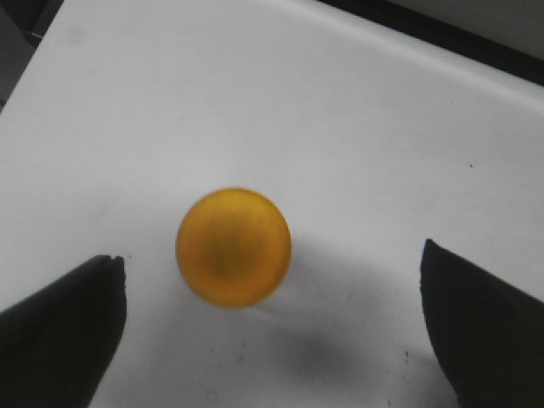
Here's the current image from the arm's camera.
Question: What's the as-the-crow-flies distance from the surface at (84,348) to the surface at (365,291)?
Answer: That's roughly 0.158 metres.

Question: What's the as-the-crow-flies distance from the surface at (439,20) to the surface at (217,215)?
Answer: That's roughly 0.192 metres.

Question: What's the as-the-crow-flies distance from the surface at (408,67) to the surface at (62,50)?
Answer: That's roughly 0.197 metres.

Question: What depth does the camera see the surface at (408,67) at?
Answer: Maybe 0.248 metres.

